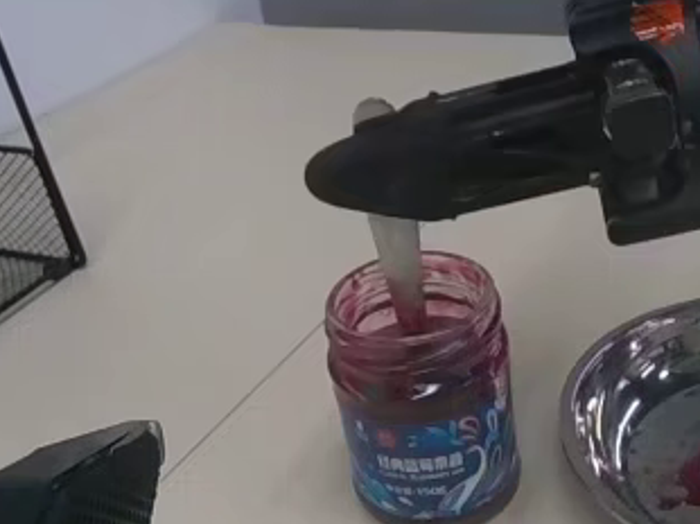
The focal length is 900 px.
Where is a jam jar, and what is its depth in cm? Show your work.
Pixel: (423, 394)
Edges: (342, 411), (508, 378)
Size in the image = √((508 - 342)² + (411 - 378)²) = 169 px
Physical size ≈ 5.1 cm
Depth = focal length × physical size / size in the image = 900 × 5.1 / 169 = 27.2 cm
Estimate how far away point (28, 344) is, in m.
0.428
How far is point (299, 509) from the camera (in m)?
0.312
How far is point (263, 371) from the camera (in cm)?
38.2
